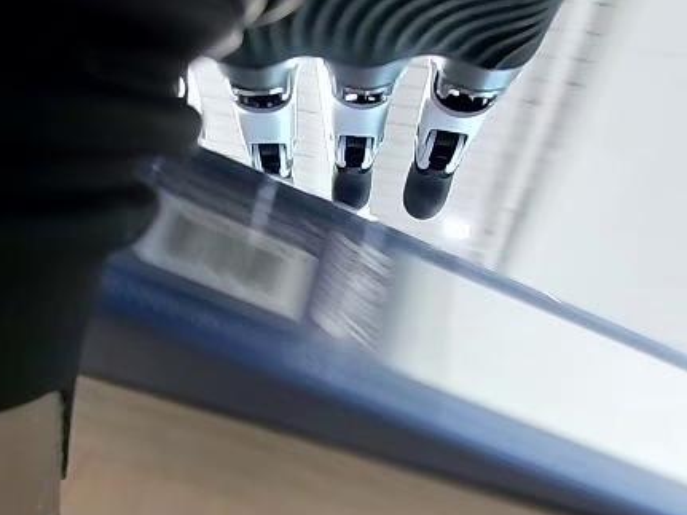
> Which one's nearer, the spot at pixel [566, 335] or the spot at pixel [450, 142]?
The spot at pixel [566, 335].
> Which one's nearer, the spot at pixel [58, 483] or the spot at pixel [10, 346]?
The spot at pixel [10, 346].
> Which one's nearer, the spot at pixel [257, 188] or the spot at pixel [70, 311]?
The spot at pixel [70, 311].
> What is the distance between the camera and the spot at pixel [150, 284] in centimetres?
About 15.2 centimetres.
